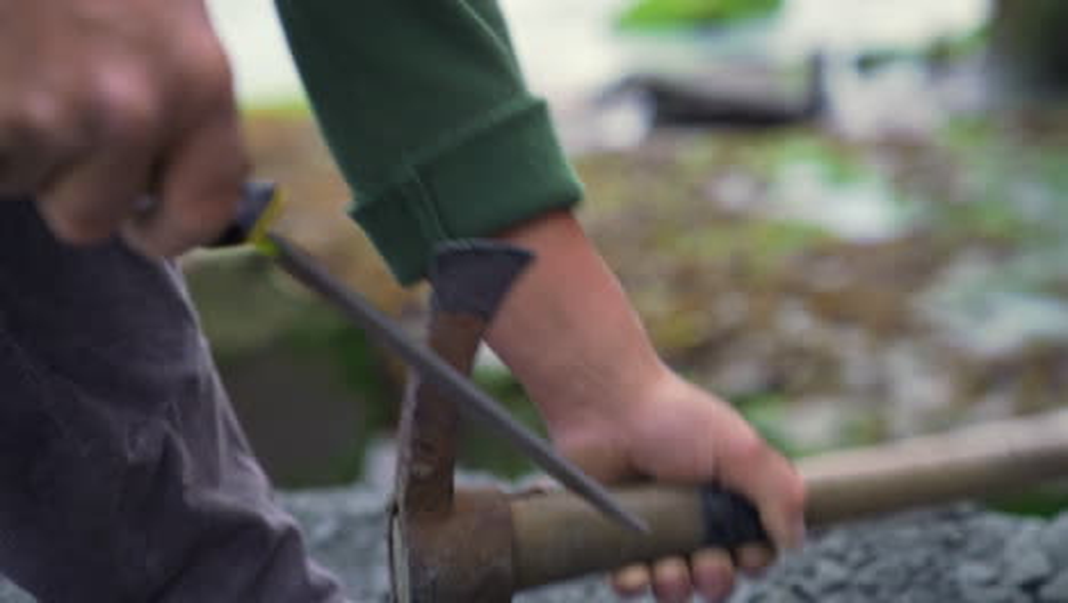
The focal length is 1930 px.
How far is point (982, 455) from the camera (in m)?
1.141
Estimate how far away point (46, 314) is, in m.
0.997
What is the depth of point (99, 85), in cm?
78.8
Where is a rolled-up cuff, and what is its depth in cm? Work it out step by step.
Location: (468, 186)
Endpoints: (373, 238), (555, 140)
Size in the image = sqrt((555 - 373)^2 + (238 - 140)^2) = 207 px
Physical size ≈ 11.5 cm
Depth = focal length * physical size / size in the image = 1930 * 11.5 / 207 = 107.2 cm
